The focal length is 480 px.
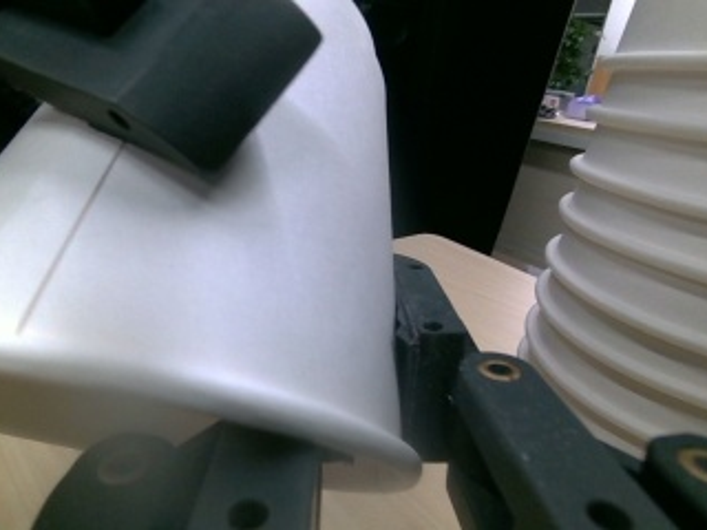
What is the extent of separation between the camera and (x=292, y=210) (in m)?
0.075

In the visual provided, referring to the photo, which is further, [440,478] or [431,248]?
[431,248]

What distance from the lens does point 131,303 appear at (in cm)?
5.7

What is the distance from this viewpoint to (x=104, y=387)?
5.2 cm

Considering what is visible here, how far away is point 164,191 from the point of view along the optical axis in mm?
66

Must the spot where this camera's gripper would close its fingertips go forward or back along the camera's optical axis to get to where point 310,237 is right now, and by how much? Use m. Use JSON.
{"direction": "back", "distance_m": 0.038}

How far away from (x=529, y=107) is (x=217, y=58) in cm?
99.3

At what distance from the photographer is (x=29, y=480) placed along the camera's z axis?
0.250 metres

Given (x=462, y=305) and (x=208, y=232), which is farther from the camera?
(x=462, y=305)

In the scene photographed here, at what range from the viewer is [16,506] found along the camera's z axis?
0.235m

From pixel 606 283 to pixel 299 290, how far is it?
0.090 metres

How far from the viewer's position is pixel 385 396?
0.077 metres

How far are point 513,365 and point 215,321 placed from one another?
4.5 cm

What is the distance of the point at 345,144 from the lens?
3.61 inches

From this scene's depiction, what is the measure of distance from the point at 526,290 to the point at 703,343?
18.80 inches

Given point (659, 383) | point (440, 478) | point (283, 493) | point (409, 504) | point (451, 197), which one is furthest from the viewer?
point (451, 197)

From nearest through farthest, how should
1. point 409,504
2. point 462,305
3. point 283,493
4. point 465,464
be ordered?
point 283,493 < point 465,464 < point 409,504 < point 462,305

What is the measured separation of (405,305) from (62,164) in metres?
0.060

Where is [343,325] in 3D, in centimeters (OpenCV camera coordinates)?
(-0.2, 0.9, 7.4)

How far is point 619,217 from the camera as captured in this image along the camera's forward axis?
0.398 feet

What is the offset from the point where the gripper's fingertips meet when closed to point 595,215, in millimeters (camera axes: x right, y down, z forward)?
(62, -19, 17)

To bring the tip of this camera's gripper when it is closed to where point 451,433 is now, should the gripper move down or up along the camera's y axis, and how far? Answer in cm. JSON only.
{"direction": "down", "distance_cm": 2.1}

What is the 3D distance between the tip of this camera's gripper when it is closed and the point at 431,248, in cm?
55.2

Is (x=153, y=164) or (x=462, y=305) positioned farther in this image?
(x=462, y=305)

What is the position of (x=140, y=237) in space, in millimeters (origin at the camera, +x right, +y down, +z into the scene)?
(-28, -4, 61)

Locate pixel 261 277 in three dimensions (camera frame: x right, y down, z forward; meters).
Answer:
(-0.013, 0.002, 0.067)

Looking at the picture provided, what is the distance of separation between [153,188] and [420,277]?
0.182ft
